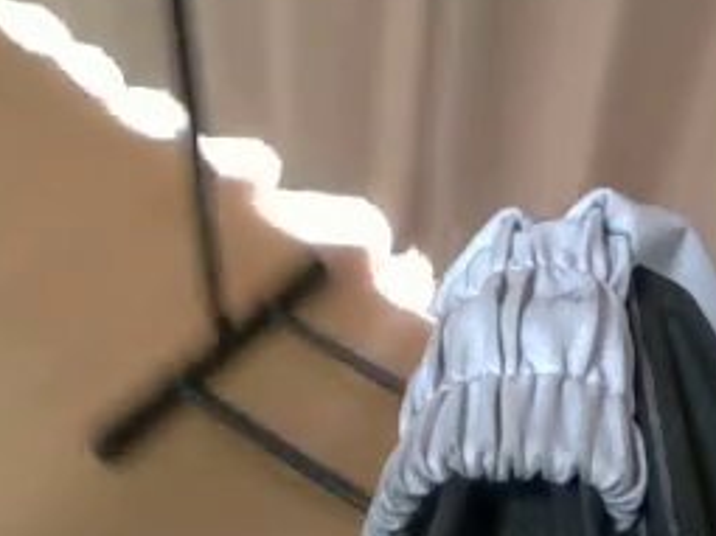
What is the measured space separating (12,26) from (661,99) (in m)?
0.997

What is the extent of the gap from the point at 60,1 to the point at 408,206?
555 millimetres

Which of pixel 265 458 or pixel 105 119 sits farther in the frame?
pixel 105 119

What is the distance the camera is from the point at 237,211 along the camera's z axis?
1318mm

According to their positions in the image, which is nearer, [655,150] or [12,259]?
[655,150]

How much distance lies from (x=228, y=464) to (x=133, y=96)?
61.8cm

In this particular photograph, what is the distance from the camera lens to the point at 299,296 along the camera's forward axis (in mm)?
1190

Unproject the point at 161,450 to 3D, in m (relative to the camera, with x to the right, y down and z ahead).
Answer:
(-0.209, 0.200, 1.036)

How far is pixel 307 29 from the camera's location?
42.23 inches

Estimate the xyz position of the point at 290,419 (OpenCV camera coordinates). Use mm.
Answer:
(-73, 173, 1061)

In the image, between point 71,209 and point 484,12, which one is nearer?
point 484,12

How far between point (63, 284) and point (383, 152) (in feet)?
1.407

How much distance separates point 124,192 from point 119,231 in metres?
0.076

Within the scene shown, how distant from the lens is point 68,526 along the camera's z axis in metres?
0.977

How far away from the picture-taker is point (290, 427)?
1.055 meters

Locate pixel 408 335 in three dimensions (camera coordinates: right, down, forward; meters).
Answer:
(0.066, 0.084, 1.146)

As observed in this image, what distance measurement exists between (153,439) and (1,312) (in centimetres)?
27.6

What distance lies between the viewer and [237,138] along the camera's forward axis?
4.376 ft

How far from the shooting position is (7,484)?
3.331 ft

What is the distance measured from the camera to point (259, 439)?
40.23 inches

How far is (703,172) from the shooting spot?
0.900 metres
